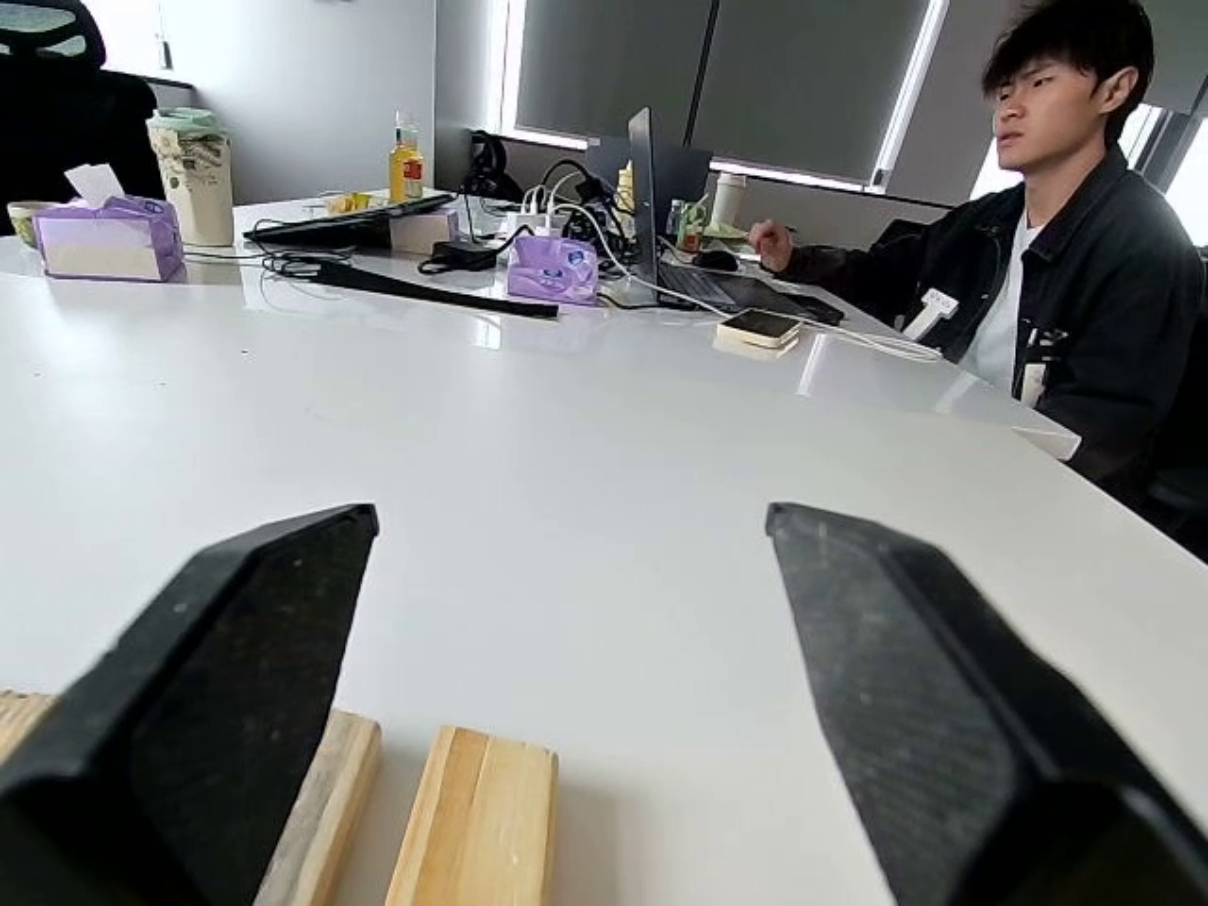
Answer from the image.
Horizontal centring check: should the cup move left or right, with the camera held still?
right
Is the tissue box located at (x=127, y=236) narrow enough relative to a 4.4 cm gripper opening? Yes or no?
no
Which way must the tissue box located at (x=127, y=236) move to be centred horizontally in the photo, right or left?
right
